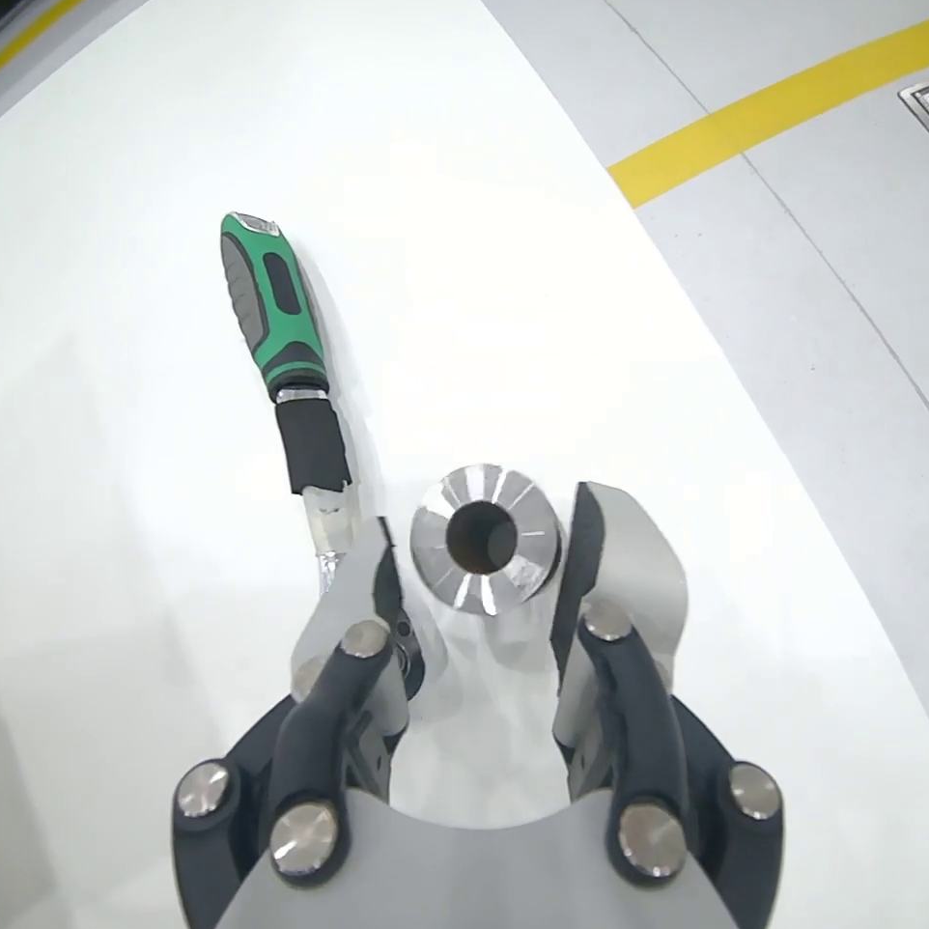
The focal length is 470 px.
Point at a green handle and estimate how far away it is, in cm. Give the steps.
Position in the image: (270, 299)
Endpoints: (235, 312), (309, 295)
Apparent span = √((309 - 235)² + (312 - 295)²) = 76 px
Physical span ≈ 2.8 cm
Distance from the camera = focal length × physical span / apparent span = 470 × 2.8 / 76 = 17.3 cm
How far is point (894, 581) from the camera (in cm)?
64.6
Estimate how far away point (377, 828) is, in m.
0.061
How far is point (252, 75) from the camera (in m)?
0.218
